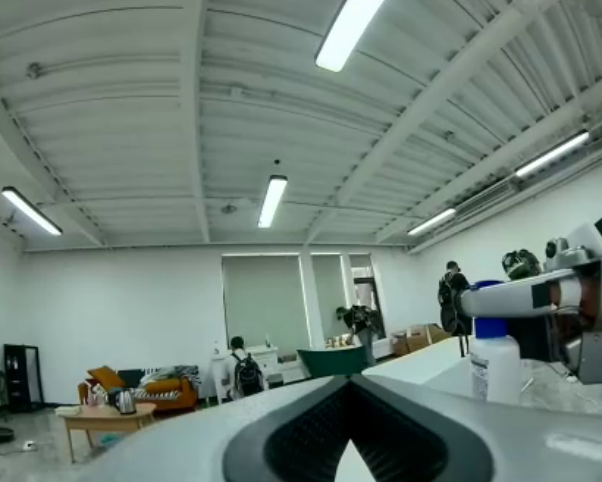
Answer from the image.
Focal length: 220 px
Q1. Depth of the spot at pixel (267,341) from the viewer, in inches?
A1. 142.4 in.

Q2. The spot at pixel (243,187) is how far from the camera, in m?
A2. 3.000 m.

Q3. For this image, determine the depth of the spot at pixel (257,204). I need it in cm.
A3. 301.2 cm.

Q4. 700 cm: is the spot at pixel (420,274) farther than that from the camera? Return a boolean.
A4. False

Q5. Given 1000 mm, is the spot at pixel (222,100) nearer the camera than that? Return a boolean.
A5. False

